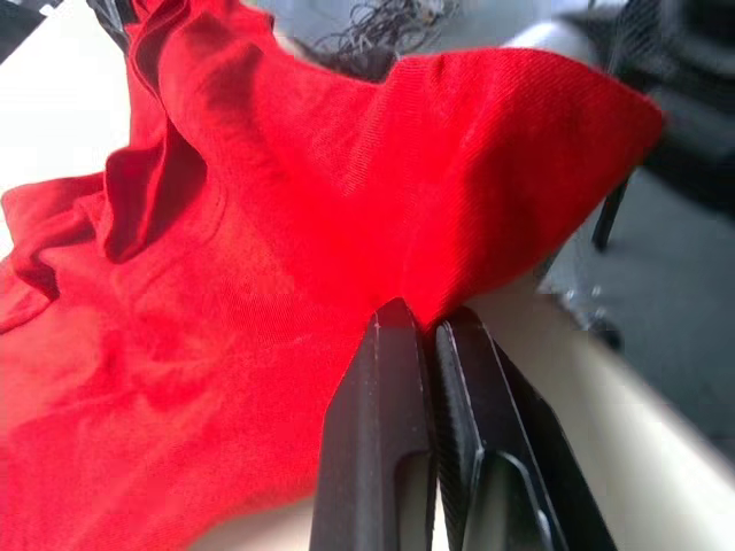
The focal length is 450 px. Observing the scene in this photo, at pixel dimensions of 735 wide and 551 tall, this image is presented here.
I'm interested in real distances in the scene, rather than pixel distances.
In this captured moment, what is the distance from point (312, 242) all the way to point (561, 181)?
0.211ft

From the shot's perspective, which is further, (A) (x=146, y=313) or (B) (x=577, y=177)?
(A) (x=146, y=313)

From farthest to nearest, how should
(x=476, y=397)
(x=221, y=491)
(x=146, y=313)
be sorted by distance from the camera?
1. (x=146, y=313)
2. (x=221, y=491)
3. (x=476, y=397)

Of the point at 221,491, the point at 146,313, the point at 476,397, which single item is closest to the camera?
the point at 476,397

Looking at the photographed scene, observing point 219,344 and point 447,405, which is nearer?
point 447,405

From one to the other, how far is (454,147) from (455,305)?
3.5cm

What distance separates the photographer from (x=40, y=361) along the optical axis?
0.194 metres

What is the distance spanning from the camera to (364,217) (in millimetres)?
109

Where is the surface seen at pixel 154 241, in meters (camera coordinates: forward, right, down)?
(0.199, -0.094, -0.015)

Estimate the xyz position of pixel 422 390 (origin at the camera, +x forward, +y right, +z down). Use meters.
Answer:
(0.063, 0.008, 0.016)

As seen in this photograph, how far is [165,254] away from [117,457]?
8.0 cm

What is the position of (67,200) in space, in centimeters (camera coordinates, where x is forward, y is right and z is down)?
(23.6, -15.8, -3.9)

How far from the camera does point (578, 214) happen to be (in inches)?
3.37

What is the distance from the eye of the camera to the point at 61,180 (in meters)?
0.243

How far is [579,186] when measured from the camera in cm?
8.2

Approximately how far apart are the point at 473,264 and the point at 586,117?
3.2 centimetres

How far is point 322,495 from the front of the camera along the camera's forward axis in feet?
0.195

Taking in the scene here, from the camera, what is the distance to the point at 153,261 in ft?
0.625

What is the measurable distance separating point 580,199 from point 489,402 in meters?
0.044

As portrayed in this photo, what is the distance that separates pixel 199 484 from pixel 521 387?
9.7 centimetres

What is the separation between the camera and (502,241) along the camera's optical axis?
82 mm

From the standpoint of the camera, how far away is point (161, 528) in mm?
122

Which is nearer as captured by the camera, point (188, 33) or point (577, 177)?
point (577, 177)
